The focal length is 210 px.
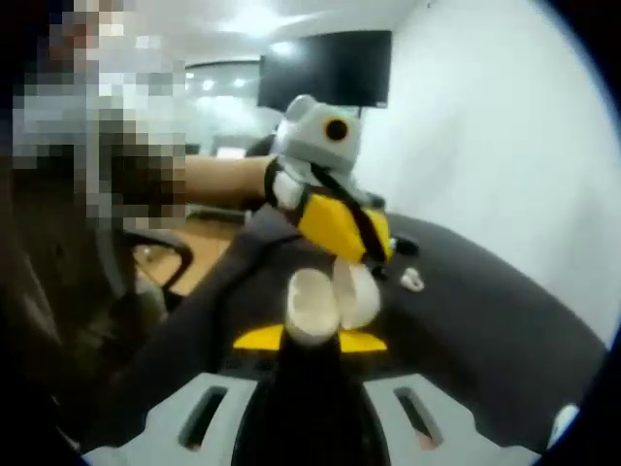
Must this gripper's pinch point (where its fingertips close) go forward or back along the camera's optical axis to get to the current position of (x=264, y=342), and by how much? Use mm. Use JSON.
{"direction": "back", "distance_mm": 43}

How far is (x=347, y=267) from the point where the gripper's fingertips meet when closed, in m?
0.04

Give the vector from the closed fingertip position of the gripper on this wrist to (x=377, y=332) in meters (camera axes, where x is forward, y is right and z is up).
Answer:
(0.008, 0.039, -0.018)

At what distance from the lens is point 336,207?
0.13 m

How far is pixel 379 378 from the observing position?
0.196ft

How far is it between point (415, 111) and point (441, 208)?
67.4 cm

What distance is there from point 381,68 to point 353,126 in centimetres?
61.3

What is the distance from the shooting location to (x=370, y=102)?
0.60m

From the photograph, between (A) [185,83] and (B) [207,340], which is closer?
(B) [207,340]

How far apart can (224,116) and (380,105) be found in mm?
2506

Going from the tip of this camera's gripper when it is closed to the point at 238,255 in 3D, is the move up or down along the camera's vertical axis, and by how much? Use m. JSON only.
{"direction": "up", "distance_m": 0.031}

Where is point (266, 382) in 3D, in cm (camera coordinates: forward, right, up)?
(5.9, -1.6, -5.4)

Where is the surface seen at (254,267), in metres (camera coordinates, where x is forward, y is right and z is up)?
(0.200, -0.056, -0.034)

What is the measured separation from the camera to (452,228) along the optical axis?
27.92 inches

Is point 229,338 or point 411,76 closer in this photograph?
point 229,338

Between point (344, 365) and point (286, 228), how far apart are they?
0.924ft

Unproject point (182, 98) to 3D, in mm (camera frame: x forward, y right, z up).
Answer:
(2072, -1853, 1967)

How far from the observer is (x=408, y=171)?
110.1 centimetres

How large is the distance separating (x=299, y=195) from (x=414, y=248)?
0.887 feet

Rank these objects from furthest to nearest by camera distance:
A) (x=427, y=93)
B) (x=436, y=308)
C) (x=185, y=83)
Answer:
(x=185, y=83), (x=427, y=93), (x=436, y=308)

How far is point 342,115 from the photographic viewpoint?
0.18 m

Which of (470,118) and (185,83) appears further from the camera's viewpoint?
(185,83)

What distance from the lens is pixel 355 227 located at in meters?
0.13

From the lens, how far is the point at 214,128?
231.9 centimetres

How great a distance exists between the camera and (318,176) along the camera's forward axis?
21.1 centimetres

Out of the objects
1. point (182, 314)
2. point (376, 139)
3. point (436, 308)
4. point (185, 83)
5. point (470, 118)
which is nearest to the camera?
point (182, 314)

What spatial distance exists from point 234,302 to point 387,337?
118 millimetres
